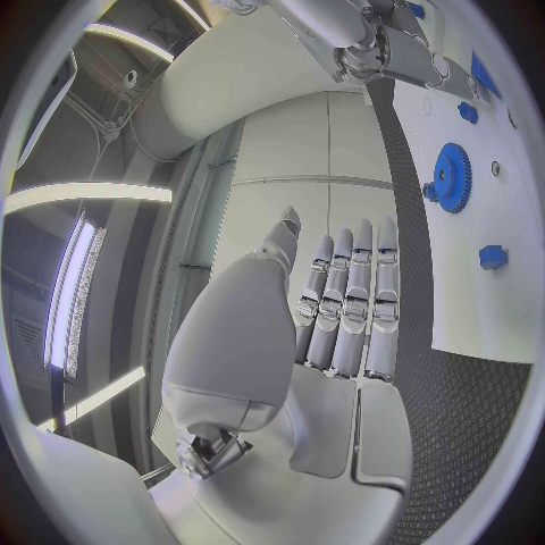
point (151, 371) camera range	1.36 m
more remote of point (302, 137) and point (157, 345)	point (157, 345)
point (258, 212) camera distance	1.21 m
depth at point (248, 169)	1.31 m
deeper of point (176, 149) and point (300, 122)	point (176, 149)
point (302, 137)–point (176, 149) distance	1.46 m
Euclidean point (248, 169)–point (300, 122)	0.64 m
